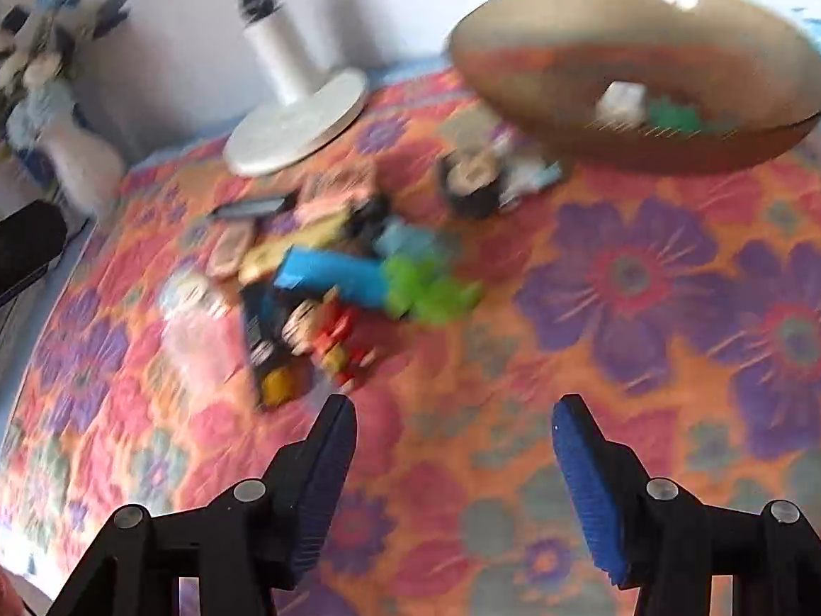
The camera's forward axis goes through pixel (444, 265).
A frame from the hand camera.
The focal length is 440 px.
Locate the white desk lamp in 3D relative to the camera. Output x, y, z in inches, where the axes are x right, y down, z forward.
(-4.8, -7.0, 14.9)

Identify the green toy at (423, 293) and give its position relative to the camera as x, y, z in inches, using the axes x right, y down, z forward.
(-0.5, 0.0, 8.2)

